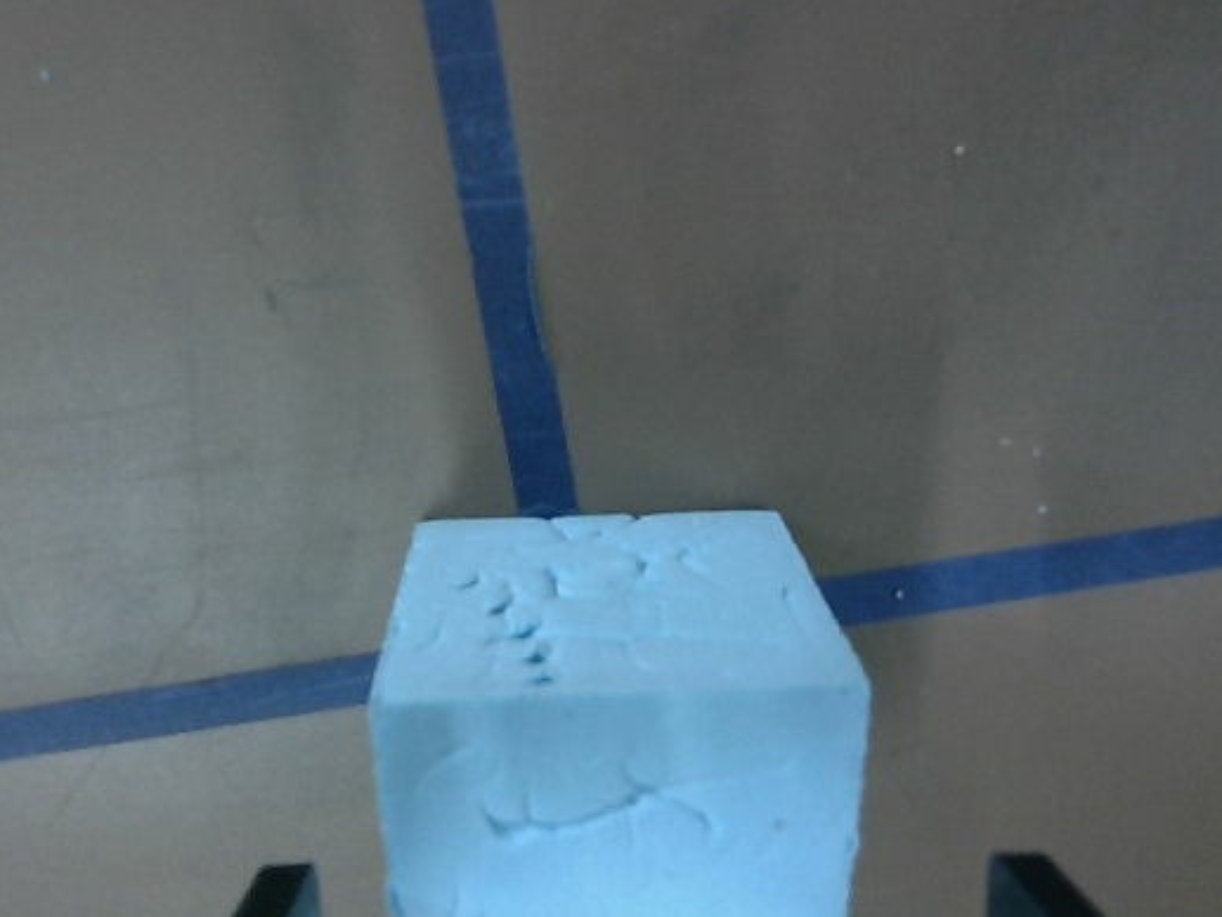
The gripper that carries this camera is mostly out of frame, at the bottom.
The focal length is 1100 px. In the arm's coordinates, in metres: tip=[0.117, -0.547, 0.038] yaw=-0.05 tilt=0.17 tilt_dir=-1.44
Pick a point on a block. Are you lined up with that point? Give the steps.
Block: at (620, 797)
Where the gripper would land: (645, 882)
Error right in the image ~ -0.005 m
Error up in the image ~ 0.027 m
Image right, in the arm's axes = (cos(yaw), sin(yaw)) = (cos(-0.05), sin(-0.05)) = (0.999, -0.050)
Image up, in the arm's axes = (-sin(yaw), cos(yaw)) = (0.050, 0.999)
Move = error right * image right + error up * image up = -0.005 * (0.999, -0.050) + 0.027 * (0.050, 0.999) = (-0.004, 0.027) m
Goal = tip + move = (0.117, -0.547) + (-0.004, 0.027) = (0.113, -0.520) m
Length of the move = sqrt((-0.004)**2 + 0.027**2) = 0.027 m
Lined up (within 0.02 m)? 0.027 >= 0.02, so no
